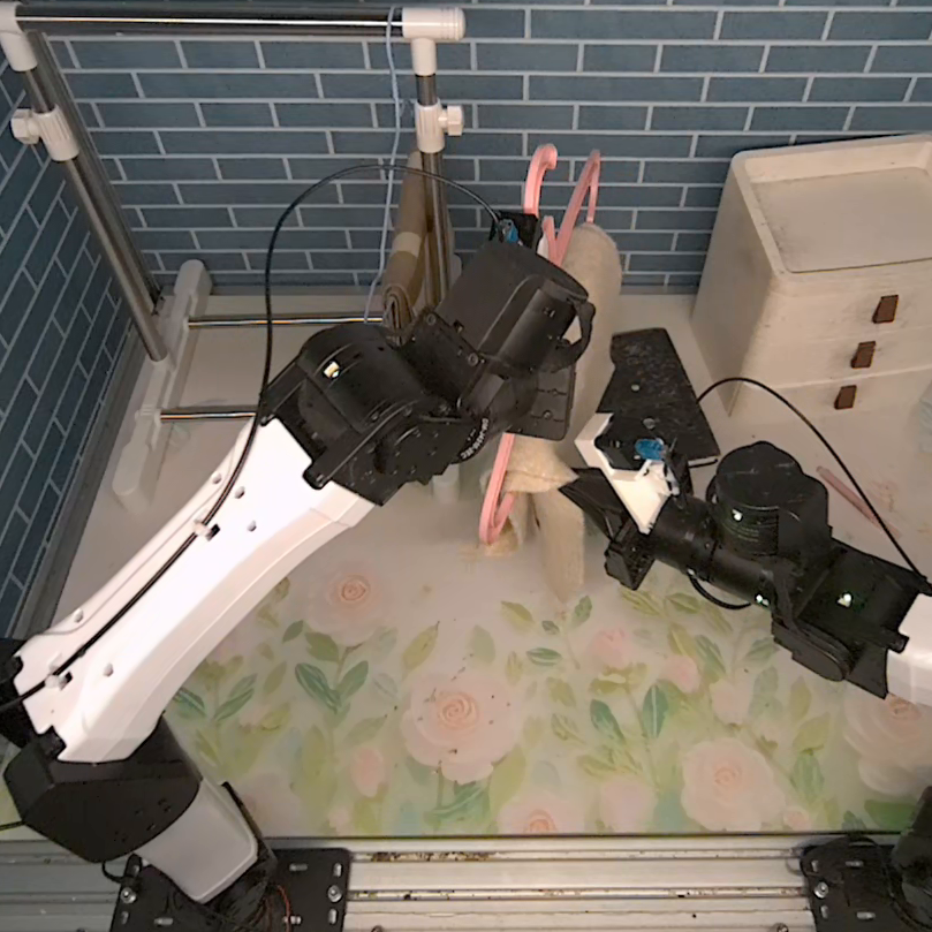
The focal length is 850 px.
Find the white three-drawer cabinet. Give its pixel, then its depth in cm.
(838, 279), 90.9 cm
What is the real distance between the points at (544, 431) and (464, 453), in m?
0.11
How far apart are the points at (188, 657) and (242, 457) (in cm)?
10.2
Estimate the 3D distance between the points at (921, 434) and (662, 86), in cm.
55.0
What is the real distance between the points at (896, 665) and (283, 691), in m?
0.60
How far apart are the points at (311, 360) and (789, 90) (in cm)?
80.7
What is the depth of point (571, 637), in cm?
90.9
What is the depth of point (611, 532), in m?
0.68
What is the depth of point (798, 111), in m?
1.04
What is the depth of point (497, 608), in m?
0.93
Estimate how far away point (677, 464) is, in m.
0.67
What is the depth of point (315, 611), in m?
0.93
